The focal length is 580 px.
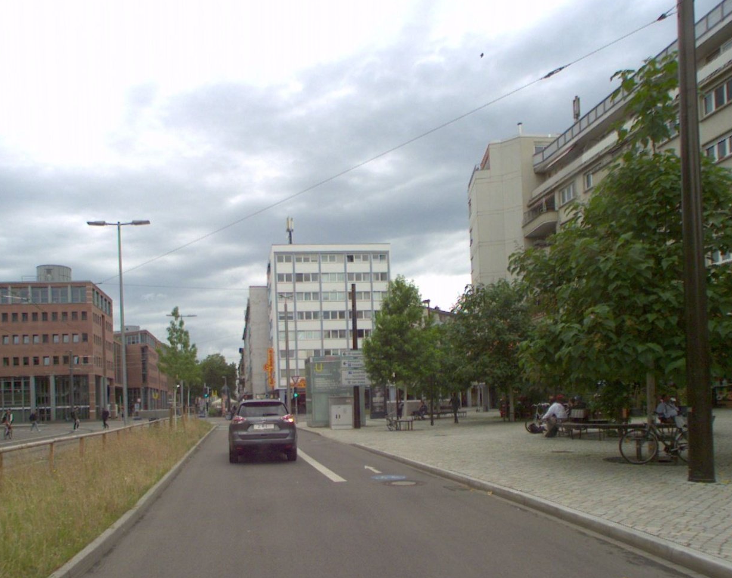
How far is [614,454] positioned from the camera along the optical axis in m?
14.1

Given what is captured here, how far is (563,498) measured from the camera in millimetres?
8156

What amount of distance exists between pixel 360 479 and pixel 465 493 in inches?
99.7

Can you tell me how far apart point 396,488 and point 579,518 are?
3580 millimetres

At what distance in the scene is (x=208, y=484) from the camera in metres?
10.6

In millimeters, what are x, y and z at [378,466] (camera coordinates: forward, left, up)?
(13586, -265, -4211)

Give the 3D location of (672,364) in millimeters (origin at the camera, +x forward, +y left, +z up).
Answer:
(10865, -5308, -1390)

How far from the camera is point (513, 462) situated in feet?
42.2

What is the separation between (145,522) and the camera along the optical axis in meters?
7.19

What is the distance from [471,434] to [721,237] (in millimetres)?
14819

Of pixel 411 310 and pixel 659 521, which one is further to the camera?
pixel 411 310

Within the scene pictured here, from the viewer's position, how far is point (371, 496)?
906 centimetres

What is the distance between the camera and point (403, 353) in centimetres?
3002

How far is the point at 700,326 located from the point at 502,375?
21018mm

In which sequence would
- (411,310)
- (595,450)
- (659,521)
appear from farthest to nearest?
(411,310) > (595,450) > (659,521)

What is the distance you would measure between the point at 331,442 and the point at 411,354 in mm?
7579

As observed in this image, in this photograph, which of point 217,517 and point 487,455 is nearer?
point 217,517

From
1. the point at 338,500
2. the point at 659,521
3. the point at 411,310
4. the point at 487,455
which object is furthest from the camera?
the point at 411,310

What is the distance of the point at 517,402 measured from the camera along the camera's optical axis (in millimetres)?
35031

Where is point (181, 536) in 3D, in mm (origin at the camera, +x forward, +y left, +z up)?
(6262, 2191, -2867)

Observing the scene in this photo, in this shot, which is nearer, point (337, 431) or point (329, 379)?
point (337, 431)

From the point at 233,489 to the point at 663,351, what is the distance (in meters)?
8.39

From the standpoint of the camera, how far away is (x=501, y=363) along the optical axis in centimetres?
3117
